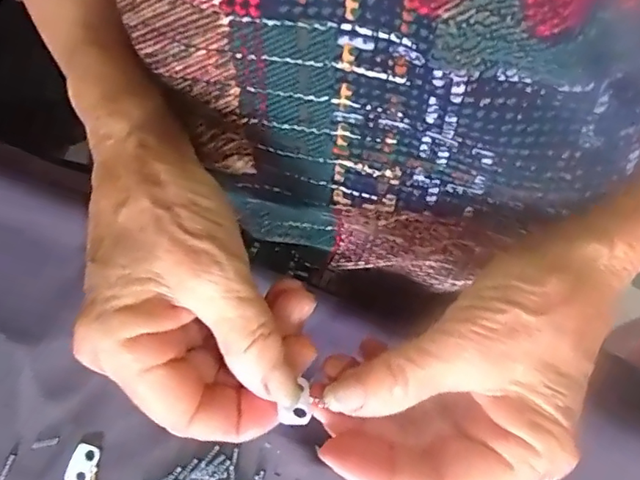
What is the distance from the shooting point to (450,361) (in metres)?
0.192

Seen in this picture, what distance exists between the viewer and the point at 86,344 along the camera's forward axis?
7.02 inches

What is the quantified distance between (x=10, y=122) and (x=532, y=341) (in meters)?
0.602

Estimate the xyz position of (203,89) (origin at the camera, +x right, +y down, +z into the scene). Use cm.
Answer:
(-4.7, -6.1, 22.2)

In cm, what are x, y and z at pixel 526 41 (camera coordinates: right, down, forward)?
(6.3, -6.0, 16.9)

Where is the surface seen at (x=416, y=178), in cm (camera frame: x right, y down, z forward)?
(4.0, -2.5, 23.1)

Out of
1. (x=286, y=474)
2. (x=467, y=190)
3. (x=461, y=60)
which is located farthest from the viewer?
(x=286, y=474)

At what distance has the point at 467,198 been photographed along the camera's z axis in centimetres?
22.9

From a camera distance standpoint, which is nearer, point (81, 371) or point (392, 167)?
point (392, 167)

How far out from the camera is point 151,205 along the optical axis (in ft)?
0.611

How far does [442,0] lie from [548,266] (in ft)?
0.323

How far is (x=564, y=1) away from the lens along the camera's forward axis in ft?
0.512

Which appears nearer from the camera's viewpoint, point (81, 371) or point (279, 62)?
point (279, 62)

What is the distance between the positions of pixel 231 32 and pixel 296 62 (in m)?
0.025

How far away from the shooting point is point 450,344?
0.193 metres

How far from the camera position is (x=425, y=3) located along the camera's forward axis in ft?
0.552

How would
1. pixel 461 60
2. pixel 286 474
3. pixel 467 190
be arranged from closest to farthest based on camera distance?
pixel 461 60 → pixel 467 190 → pixel 286 474

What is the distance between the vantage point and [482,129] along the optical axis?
0.642ft

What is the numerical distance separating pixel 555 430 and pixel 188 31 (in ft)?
0.624

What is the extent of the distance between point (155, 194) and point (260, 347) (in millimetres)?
63

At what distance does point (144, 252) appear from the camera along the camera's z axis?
0.599ft

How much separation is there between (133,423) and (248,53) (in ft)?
0.596

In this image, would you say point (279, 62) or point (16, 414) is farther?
point (16, 414)
